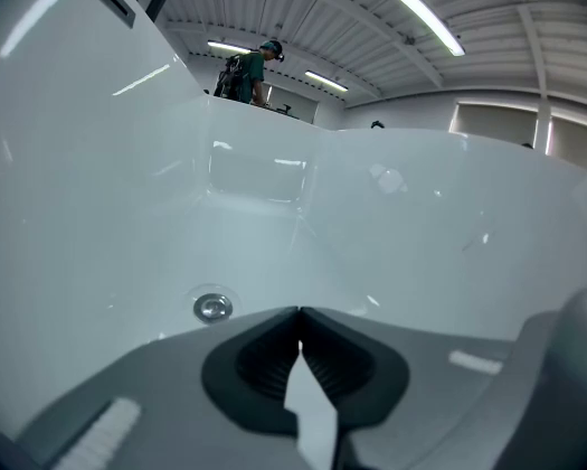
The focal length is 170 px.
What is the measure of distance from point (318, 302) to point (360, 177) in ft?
1.34

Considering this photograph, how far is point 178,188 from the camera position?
1.706 feet

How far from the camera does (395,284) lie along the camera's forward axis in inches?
13.99

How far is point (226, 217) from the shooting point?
561 mm

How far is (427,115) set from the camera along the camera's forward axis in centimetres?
247.4

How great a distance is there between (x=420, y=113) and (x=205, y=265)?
4638 millimetres

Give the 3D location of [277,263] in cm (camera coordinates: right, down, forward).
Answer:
(-4.0, 7.4, 43.1)

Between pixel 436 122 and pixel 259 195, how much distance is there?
401.7 cm

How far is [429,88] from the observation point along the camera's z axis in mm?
2151

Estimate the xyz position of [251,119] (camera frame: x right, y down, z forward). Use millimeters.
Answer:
(-198, -529, 658)

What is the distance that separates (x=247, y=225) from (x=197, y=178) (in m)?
0.33

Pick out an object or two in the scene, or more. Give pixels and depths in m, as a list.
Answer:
- drain (212, 306): 0.272 m

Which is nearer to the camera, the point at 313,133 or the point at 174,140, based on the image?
the point at 174,140

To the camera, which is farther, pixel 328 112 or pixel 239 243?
pixel 328 112

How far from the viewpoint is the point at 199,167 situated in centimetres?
62.6

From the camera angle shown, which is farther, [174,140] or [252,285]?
[174,140]

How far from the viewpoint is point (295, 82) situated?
4.14m

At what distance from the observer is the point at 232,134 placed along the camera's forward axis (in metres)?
0.66
